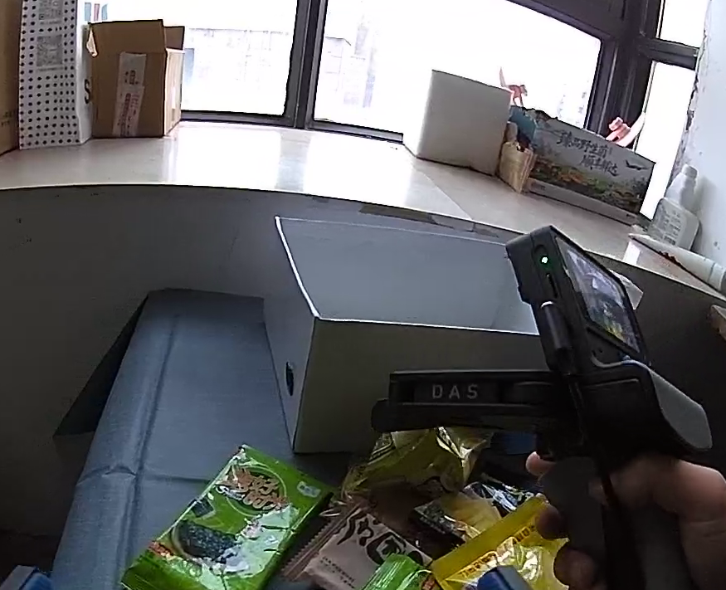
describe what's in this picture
A hand holds a black device with a screen over a pile of colourful snack packets beside an open box on a blue-grey covered surface, with more boxes and bottles on a windowsill behind.
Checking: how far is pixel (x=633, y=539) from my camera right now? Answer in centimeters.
17.4 cm
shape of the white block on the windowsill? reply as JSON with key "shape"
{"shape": "box-like"}
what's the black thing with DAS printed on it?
a handheld device with a small screen
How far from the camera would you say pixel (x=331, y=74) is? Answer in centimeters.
105.1 cm
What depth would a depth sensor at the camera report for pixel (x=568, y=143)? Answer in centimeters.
89.7 cm
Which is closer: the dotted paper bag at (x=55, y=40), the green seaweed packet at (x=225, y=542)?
The green seaweed packet
